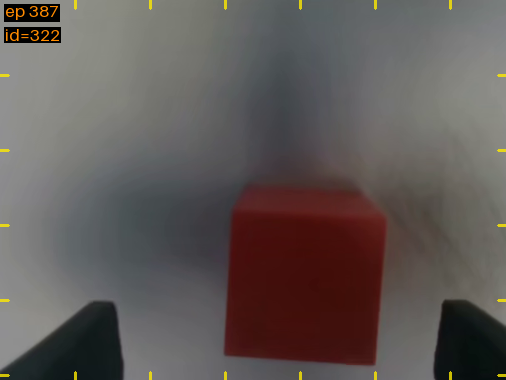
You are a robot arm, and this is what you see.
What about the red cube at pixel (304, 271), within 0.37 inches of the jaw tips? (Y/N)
N
